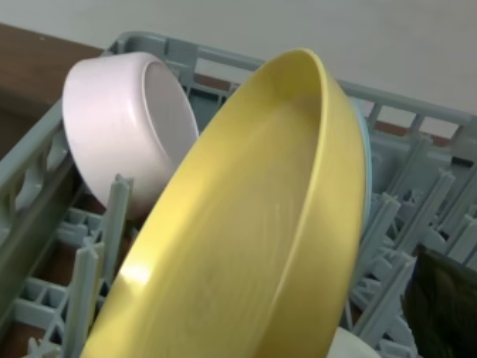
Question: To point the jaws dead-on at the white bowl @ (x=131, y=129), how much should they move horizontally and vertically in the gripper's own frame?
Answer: 26 millimetres to the left and 46 millimetres down

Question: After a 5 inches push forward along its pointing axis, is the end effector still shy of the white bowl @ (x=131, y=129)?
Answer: Yes

